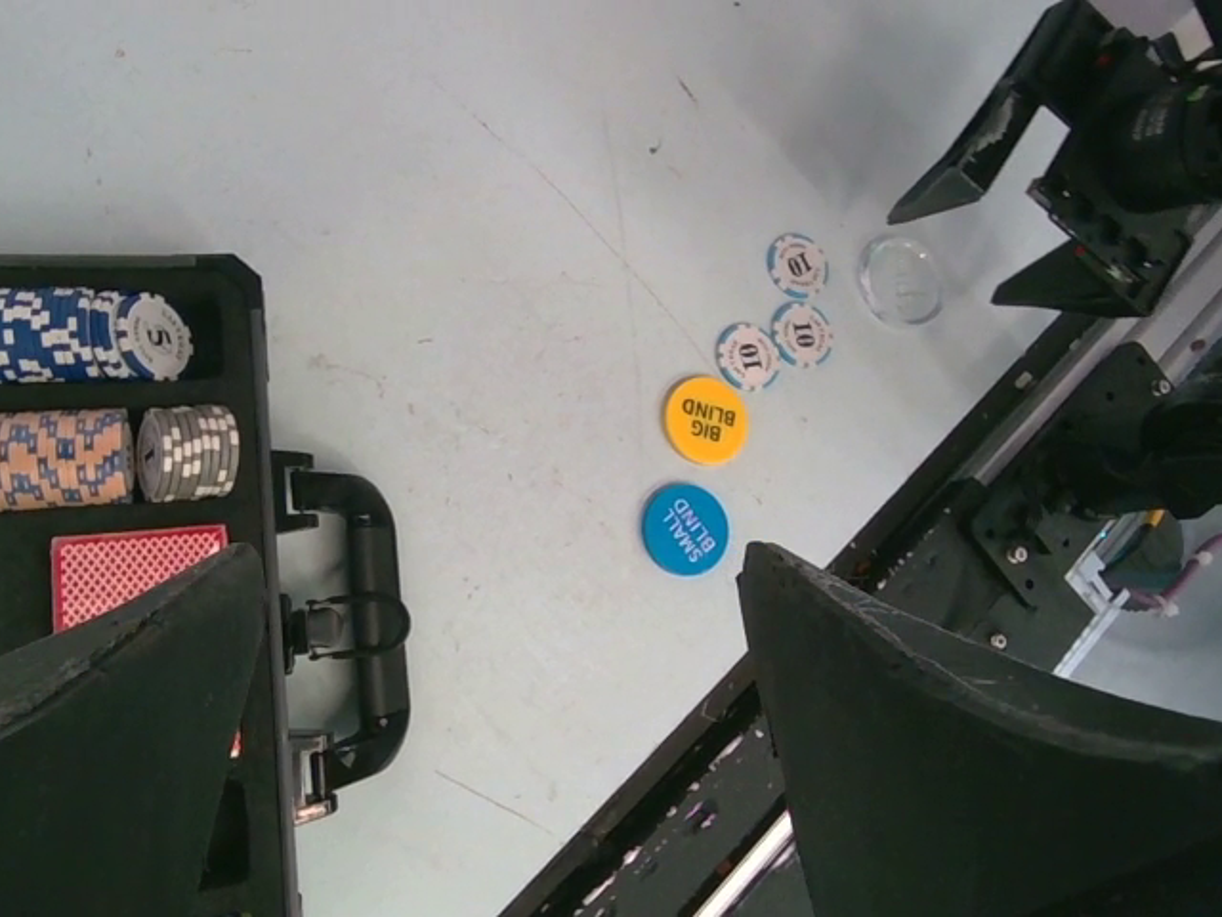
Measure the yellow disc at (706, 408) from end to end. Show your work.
True span ~ 5.0 cm
Opposite edges: (706, 377), (706, 465)
Span in the image = 465 - 377 = 88 px
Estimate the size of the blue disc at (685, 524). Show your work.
True span ~ 5.0 cm
Opposite edges: (685, 484), (685, 575)
Span in the image = 575 - 484 = 91 px
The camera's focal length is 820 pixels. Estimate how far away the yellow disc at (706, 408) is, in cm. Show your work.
Distance = focal length * true span / span in the image = 820 * 5.0 / 88 = 46.6 cm
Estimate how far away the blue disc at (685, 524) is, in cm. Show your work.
Distance = focal length * true span / span in the image = 820 * 5.0 / 91 = 45.1 cm
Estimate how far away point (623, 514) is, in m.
0.447
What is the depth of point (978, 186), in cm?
40.7
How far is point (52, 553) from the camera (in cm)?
32.0
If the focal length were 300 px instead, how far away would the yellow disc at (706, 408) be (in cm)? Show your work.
Distance = focal length * true span / span in the image = 300 * 5.0 / 88 = 17.0 cm
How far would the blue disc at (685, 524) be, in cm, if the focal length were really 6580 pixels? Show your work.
Distance = focal length * true span / span in the image = 6580 * 5.0 / 91 = 361.5 cm
